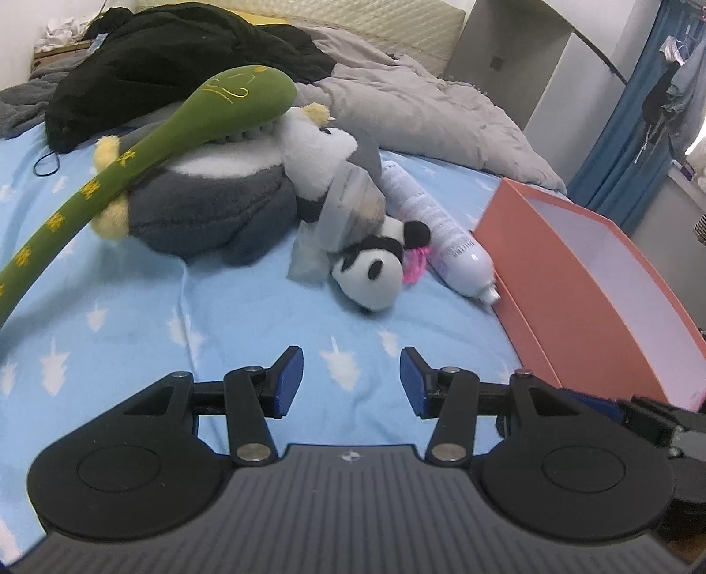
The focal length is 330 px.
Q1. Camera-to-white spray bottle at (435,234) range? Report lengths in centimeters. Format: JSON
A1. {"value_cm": 35.8}

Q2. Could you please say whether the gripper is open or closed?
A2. The gripper is open, with a clear gap between its two jaws.

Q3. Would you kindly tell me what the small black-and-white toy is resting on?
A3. A light blue patterned bed sheet

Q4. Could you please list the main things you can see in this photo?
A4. Plush toys, bedding, white tube-shaped object, pink box, curtain, gripper

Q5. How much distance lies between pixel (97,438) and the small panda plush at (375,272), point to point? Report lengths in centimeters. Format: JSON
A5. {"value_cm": 24.1}

